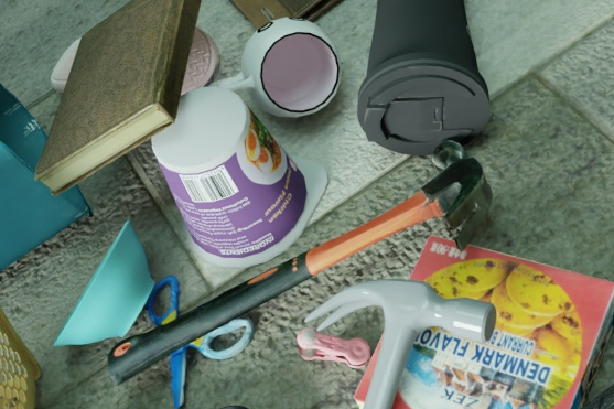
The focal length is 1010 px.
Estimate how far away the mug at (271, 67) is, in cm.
90.9
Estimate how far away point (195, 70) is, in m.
0.98
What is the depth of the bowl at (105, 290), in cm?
84.2
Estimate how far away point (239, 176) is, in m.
0.79
